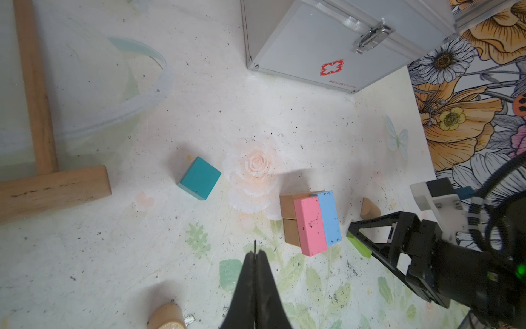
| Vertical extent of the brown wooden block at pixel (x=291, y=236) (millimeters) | 25 |
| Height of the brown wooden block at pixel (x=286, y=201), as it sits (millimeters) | 30 |
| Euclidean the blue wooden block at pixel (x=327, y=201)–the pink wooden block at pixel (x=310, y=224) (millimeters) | 39 |
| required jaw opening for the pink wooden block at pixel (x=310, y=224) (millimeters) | 32 |
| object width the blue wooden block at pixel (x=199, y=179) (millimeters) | 29 |
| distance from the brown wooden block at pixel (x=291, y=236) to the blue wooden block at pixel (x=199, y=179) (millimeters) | 137 |
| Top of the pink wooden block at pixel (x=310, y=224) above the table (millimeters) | 45 |
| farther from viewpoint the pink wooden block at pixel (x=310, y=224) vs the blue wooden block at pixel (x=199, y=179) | pink wooden block |
